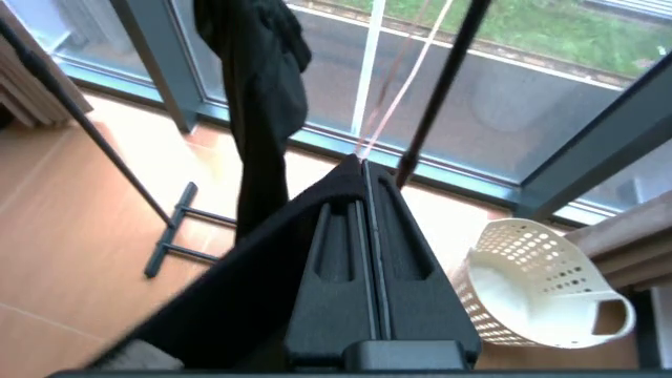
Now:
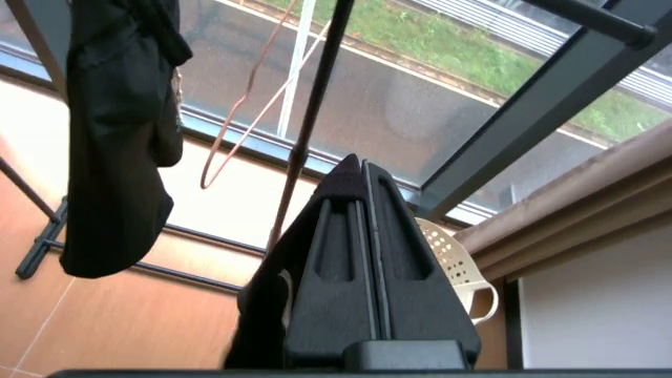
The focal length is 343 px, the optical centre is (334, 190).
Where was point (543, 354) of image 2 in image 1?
out of view
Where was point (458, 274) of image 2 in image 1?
[575, 282]
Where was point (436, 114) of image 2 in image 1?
[541, 104]
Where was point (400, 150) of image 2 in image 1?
[496, 145]
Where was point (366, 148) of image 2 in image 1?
[457, 145]
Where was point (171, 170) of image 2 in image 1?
hidden
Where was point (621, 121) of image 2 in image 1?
out of view
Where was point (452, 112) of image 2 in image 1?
[561, 100]
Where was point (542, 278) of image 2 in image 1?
out of view
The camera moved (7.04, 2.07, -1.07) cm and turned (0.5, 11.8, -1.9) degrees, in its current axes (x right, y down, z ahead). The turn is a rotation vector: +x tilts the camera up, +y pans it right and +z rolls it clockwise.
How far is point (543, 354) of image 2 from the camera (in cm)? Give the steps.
Match in image 1: out of view, so can't triangulate
Estimated depth ≈ 115.7 cm
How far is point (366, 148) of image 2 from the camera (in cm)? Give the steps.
Match in image 1: (457, 145)
Lens distortion: small
Corrected for the turn = (457, 145) rotated by (-0.5, -11.8, 1.9) degrees = (383, 153)
Disparity in x = 383 - 366 = 17 px
Pixels from centre = 383 - 334 = 49 px
Depth = (focal length * move right - pixels from centre * move ahead) / disparity = (343 * 7.04 - 49 * (-1.07)) / 17 = (2414.72 - (-52.43)) / 17 = 2467.15 / 17 = 145.1 cm
